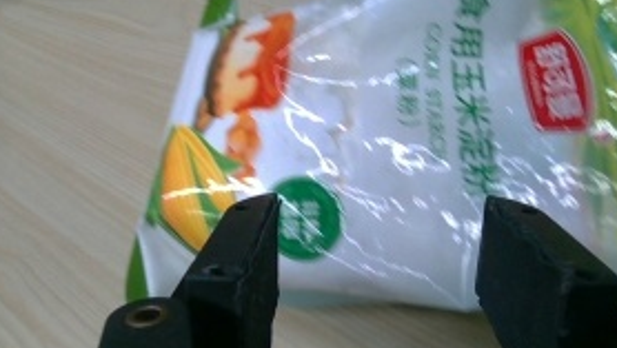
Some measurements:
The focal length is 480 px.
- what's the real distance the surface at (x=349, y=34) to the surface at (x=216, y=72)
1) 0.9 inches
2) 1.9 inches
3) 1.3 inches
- 2
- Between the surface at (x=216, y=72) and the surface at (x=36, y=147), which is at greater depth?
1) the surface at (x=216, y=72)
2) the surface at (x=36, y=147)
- 2
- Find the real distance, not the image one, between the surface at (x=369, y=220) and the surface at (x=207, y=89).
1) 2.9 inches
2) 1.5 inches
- 1
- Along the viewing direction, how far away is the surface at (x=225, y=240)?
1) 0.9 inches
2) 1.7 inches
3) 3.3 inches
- 3
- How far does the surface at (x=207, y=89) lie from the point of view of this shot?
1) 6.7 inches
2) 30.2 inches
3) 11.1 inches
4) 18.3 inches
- 1
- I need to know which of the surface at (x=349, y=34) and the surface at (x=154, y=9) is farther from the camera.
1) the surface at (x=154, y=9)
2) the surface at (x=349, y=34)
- 1
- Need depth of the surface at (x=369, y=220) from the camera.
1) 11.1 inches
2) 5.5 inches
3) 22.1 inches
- 2
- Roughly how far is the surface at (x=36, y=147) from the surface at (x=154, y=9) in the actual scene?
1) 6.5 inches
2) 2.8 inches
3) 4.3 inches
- 3
